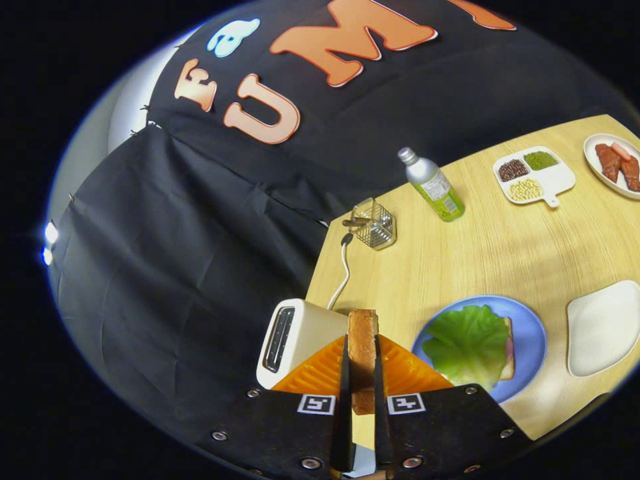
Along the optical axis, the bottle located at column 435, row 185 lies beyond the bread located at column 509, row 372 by 0.199 m.
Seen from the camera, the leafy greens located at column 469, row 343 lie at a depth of 0.211 m.
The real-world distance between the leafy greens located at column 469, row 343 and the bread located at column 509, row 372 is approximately 0.081 m.
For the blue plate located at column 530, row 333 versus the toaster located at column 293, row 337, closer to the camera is the blue plate.
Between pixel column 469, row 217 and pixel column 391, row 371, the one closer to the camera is pixel column 391, row 371.
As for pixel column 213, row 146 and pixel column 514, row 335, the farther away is pixel column 213, row 146.
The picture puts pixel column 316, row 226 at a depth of 1.126 m.
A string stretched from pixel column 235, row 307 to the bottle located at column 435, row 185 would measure 0.929 m.
